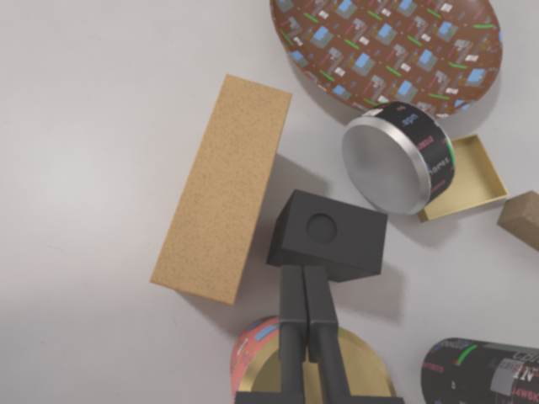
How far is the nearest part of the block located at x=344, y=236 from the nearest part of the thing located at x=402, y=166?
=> around 4 cm
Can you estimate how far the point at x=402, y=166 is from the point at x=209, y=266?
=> around 15 cm
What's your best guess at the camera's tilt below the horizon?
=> around 71 degrees
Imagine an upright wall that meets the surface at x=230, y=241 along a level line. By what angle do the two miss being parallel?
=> around 90 degrees
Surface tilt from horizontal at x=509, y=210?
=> around 90 degrees
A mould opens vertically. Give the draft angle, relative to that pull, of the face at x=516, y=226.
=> around 0 degrees
